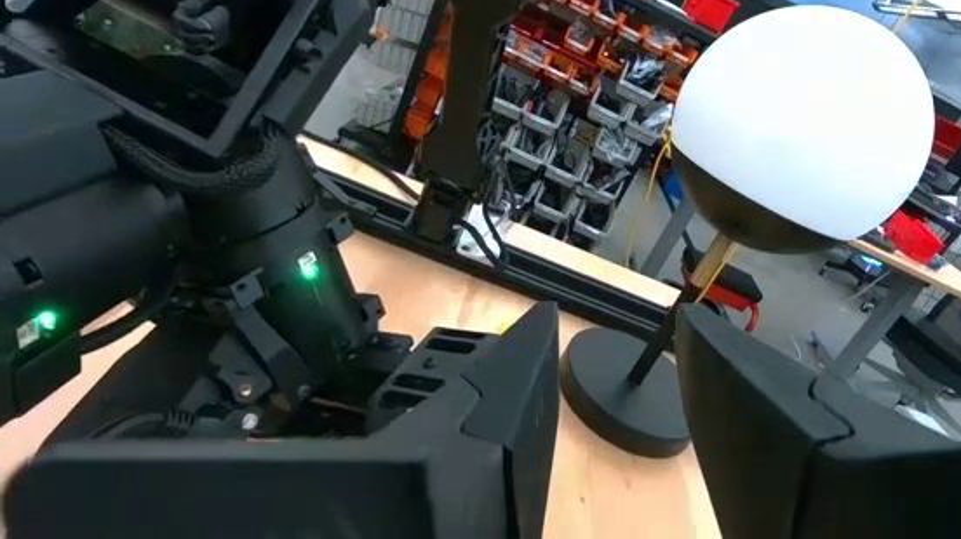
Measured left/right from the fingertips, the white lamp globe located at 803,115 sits 16.2 centimeters right.
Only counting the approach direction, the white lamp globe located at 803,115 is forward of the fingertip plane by 30.5 centimeters.
